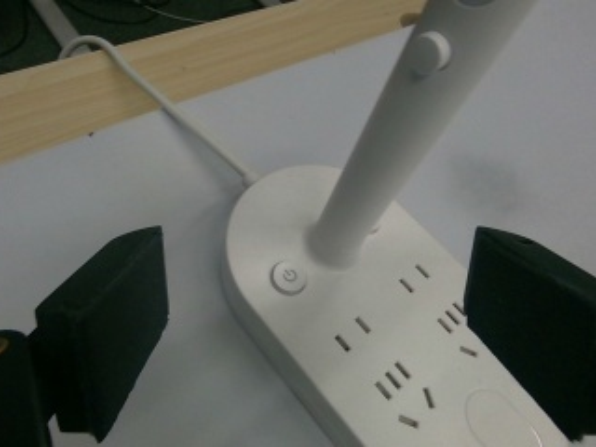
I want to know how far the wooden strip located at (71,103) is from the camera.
26.7 cm.

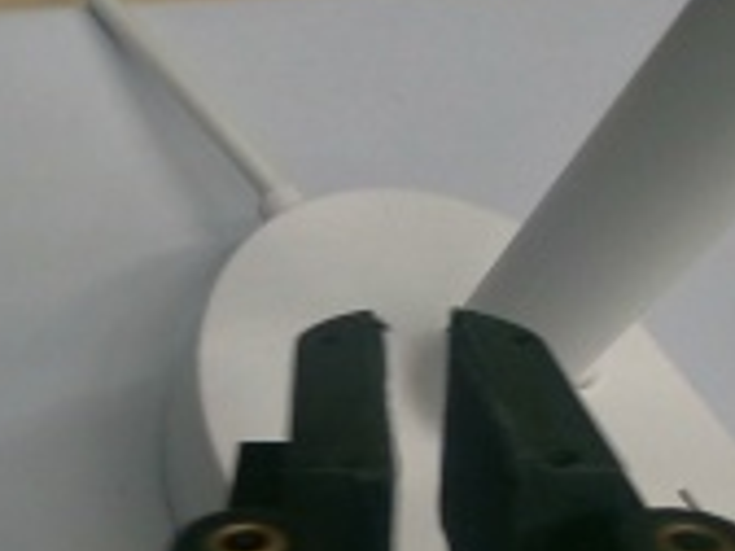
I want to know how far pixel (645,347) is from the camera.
19.2 cm.

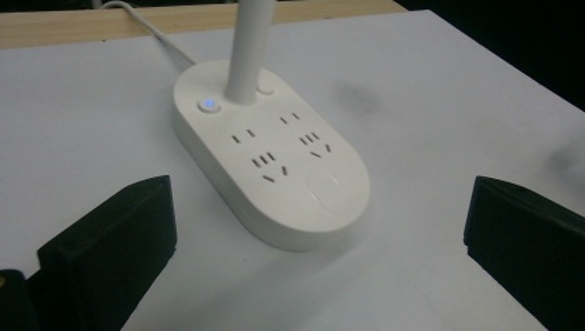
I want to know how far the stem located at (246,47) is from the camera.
19.4 cm.

